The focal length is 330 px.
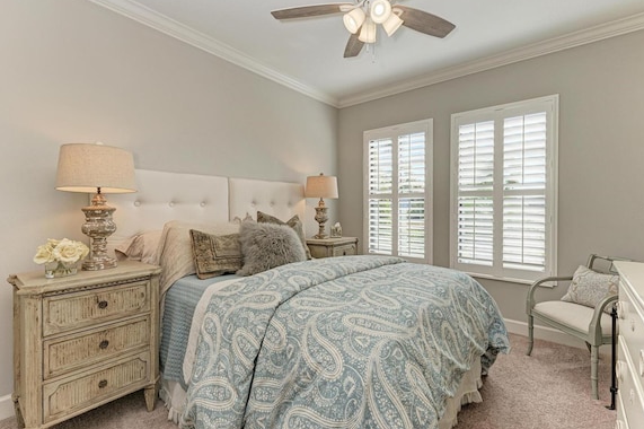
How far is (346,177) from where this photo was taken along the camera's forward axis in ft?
14.8

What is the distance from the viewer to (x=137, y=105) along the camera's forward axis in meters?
2.49

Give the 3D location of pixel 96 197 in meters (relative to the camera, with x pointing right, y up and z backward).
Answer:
(-1.37, 0.11, -2.03)

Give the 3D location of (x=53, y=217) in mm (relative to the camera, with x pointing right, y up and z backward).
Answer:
(-1684, -17, -2098)

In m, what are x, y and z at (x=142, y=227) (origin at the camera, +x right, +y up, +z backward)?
(-1.31, -0.09, -2.43)

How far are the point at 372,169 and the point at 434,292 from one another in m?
2.68

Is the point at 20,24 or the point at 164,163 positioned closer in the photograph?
the point at 20,24

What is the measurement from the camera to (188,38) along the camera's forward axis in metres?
2.78

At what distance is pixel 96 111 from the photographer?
2.27m

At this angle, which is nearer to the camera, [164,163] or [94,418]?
[94,418]

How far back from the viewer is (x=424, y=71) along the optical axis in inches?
140

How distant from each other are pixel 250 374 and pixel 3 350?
1.62 meters

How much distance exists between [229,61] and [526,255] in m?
3.34

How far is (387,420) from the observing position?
1.14 metres

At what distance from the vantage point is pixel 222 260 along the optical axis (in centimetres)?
219

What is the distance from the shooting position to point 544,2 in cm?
235

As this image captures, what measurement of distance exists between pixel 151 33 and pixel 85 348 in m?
2.26

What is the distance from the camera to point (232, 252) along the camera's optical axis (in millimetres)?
2260

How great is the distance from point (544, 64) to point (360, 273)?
2.67m

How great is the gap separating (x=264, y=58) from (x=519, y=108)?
2498mm

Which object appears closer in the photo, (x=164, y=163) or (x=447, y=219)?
(x=164, y=163)

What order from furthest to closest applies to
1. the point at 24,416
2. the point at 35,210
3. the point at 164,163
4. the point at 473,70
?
the point at 473,70 > the point at 164,163 > the point at 35,210 > the point at 24,416

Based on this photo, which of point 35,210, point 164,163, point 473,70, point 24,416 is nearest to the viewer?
point 24,416
